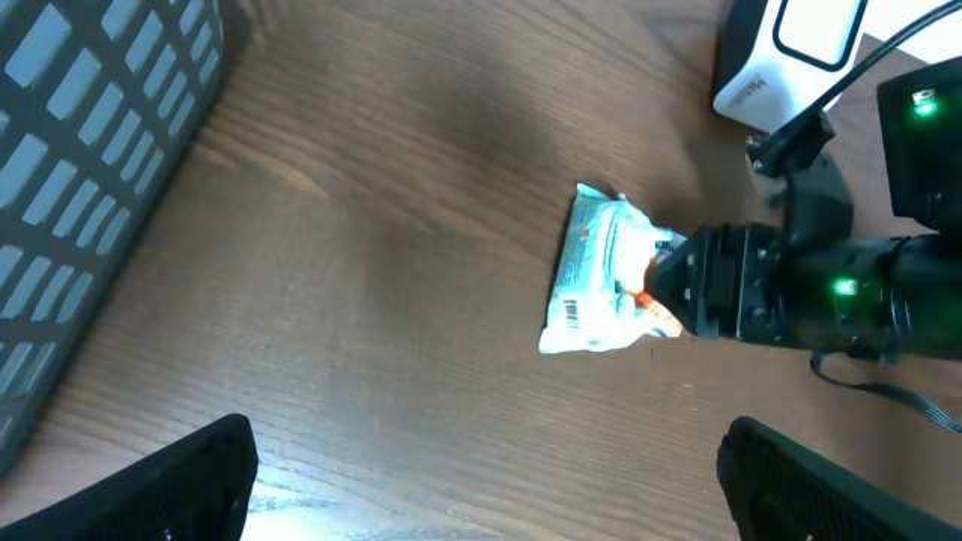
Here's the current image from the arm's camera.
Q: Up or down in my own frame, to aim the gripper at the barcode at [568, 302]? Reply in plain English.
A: For pointing at the barcode at [568, 302], the required vertical shift in the end effector's frame is down.
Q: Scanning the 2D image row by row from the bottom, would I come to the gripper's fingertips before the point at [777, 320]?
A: Yes.
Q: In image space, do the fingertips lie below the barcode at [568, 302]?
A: Yes.
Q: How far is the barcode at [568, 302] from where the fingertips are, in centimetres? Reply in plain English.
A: The straight-line distance between the gripper tips and the barcode at [568, 302] is 25.1 cm.
